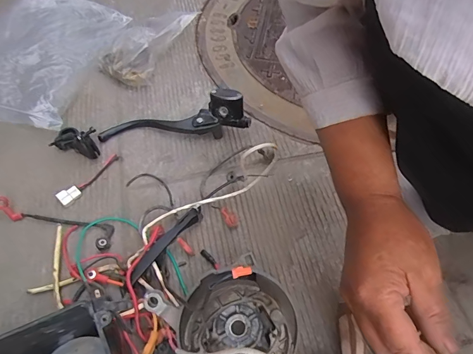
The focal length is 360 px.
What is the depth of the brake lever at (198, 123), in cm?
54.9
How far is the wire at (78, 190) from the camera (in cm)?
52.9
